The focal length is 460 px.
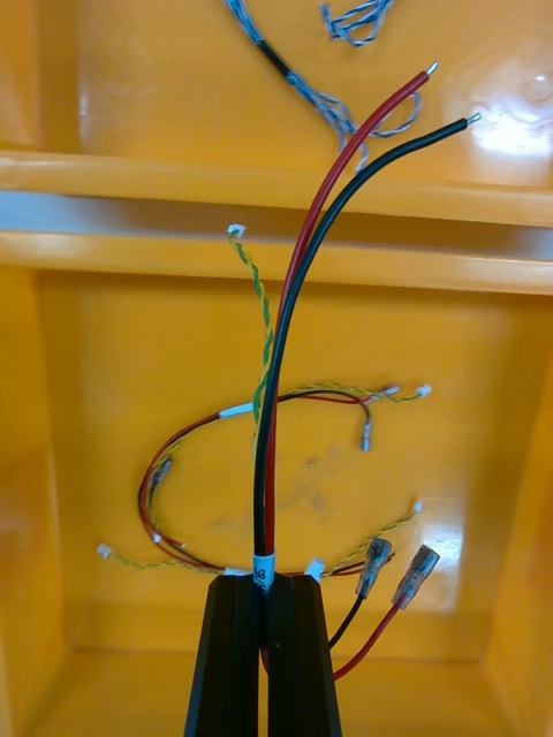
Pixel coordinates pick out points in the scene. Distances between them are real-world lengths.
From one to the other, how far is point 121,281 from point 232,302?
0.204 feet

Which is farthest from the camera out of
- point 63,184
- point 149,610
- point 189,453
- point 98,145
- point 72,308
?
point 149,610

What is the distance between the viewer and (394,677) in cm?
31.4

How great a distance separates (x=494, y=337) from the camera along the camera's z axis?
0.263 metres

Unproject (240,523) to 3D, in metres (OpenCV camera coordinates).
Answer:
(-0.017, 0.100, 0.292)

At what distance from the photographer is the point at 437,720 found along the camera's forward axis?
291 millimetres

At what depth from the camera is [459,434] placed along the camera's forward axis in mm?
279

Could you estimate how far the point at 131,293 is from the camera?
25.3cm

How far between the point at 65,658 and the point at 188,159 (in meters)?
0.330

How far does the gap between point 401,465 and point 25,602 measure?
9.31 inches

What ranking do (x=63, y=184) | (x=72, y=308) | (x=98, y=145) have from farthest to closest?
(x=72, y=308), (x=98, y=145), (x=63, y=184)

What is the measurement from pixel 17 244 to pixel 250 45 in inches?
5.80

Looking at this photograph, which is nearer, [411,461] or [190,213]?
[190,213]

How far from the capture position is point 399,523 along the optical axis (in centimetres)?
29.4

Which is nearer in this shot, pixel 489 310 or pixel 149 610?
pixel 489 310

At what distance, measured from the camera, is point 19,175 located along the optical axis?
0.176 metres

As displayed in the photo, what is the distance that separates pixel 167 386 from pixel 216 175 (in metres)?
0.129

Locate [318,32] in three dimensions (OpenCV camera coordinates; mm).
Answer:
(25, -164, 219)

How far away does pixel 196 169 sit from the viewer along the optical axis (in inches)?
7.04

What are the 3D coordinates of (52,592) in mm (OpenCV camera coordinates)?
(-140, 147, 294)

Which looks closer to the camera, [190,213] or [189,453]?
[190,213]

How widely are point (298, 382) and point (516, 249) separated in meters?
0.141

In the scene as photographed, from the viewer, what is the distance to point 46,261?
0.185 m
